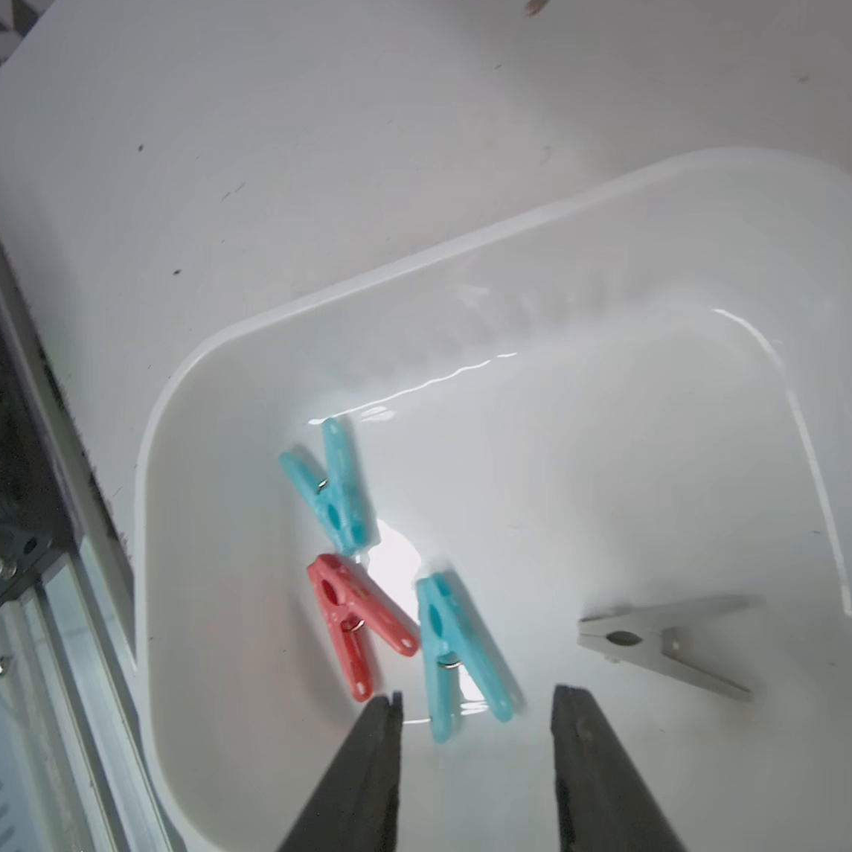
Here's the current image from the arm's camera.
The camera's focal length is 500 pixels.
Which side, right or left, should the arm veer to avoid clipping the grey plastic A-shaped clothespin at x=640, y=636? left
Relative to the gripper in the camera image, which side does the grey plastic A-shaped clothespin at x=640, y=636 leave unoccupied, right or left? left
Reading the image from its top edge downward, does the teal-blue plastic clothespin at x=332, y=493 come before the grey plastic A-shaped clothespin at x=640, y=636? yes
